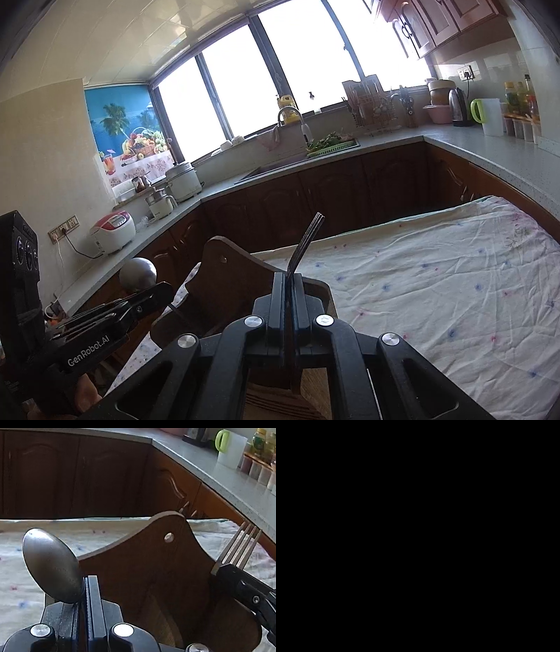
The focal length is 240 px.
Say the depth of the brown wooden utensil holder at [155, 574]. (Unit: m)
approx. 0.163 m

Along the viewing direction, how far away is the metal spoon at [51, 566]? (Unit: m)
approx. 0.093 m

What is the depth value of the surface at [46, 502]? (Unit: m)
approx. 1.155 m

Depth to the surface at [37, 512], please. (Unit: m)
approx. 1.165 m

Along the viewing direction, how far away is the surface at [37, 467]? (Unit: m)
approx. 1.036 m

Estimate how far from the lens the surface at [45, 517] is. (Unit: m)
approx. 1.201 m

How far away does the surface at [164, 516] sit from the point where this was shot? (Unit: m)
approx. 0.146 m

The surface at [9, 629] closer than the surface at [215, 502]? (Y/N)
Y

